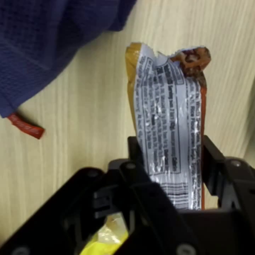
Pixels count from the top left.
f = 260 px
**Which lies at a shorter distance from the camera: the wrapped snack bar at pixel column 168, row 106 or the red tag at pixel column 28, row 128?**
wrapped snack bar

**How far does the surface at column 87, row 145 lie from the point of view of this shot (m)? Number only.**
0.304

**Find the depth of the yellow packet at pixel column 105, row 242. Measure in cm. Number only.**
26.9

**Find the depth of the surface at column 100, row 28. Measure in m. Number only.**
0.218

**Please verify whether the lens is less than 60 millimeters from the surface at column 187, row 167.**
No.

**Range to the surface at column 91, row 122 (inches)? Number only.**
11.5

